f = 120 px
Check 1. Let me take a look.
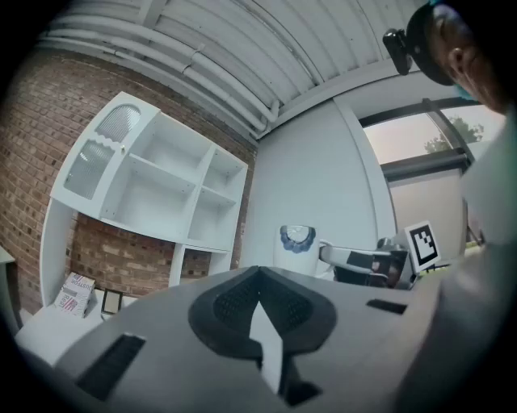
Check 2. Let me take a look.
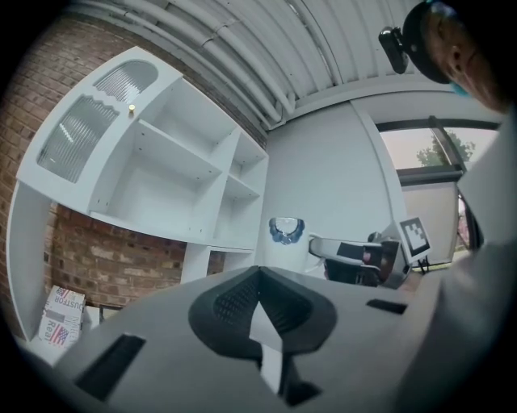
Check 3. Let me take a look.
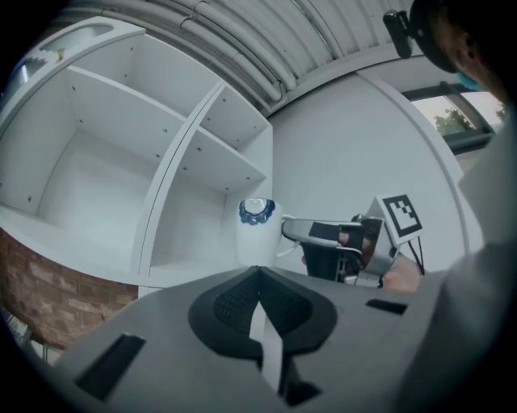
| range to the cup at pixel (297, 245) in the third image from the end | 0.165 metres |
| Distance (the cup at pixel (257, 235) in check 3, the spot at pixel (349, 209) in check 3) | 0.551 metres |
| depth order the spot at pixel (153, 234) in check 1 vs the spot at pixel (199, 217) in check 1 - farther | the spot at pixel (199, 217) in check 1 |
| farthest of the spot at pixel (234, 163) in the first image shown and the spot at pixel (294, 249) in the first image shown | the spot at pixel (234, 163) in the first image shown |
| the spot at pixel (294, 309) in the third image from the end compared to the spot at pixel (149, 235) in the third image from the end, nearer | the spot at pixel (294, 309) in the third image from the end |
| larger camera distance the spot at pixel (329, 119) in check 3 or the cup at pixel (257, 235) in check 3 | the spot at pixel (329, 119) in check 3 |
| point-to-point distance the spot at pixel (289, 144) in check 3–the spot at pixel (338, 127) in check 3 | 0.381 metres |
